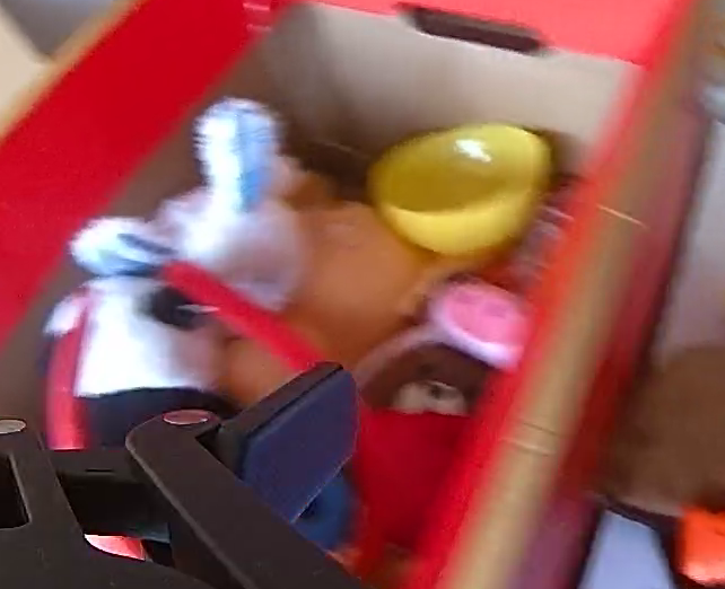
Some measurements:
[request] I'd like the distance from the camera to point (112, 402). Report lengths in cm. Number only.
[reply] 34
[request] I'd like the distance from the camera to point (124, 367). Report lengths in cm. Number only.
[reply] 34
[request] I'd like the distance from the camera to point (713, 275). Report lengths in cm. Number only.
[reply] 49
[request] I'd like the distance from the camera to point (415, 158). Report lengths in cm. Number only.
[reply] 49
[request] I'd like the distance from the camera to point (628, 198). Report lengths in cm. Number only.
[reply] 26
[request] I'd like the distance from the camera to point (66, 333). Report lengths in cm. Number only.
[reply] 34
